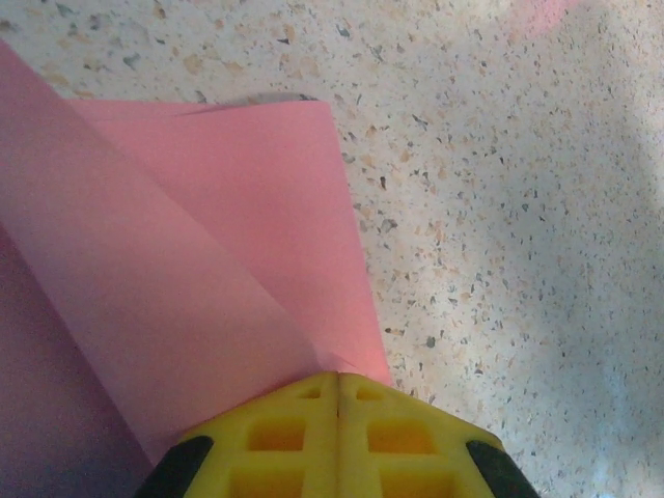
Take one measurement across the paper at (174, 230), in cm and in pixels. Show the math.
True size ≈ 6.8 cm
Edges: (27, 263), (348, 193)
Size in the image = √((348 − 27)² + (263 − 193)²) = 329 px
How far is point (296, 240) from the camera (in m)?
0.09
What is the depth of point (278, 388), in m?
0.08
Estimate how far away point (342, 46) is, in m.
0.11
